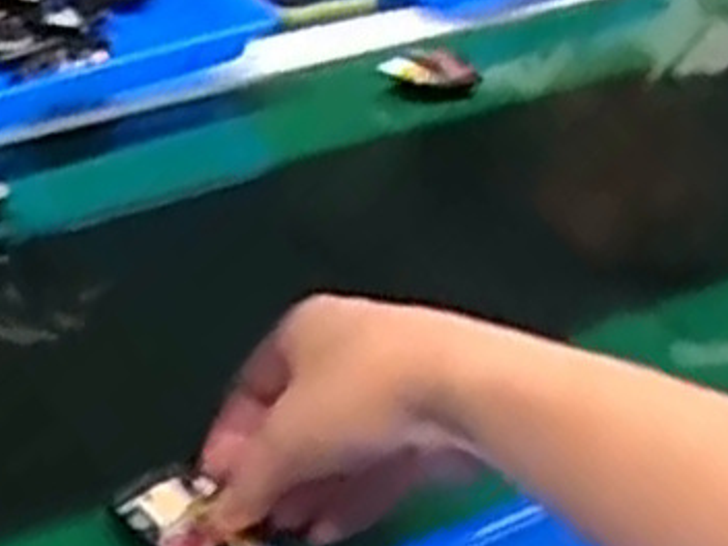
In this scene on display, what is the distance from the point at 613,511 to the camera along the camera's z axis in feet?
1.396

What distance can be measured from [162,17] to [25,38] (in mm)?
89

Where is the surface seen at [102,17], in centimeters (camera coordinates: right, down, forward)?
(-15.1, -14.7, 86.1)

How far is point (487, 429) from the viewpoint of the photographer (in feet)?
1.481

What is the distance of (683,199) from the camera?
128.4 cm

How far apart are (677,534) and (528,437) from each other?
0.172ft

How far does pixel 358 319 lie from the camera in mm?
508

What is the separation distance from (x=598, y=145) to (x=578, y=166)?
50mm

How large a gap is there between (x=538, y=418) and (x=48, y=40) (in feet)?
1.615

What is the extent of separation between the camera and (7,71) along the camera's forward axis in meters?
0.804

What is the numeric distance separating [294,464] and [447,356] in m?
0.070

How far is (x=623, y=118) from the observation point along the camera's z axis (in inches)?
49.81

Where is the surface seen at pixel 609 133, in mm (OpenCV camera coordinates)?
(206, -117, 1288)

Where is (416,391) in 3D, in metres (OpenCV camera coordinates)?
(0.016, 0.037, 0.466)

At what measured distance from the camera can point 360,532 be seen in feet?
1.752

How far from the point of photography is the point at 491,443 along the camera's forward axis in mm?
456

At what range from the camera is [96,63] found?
2.615ft

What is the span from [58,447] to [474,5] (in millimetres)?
606
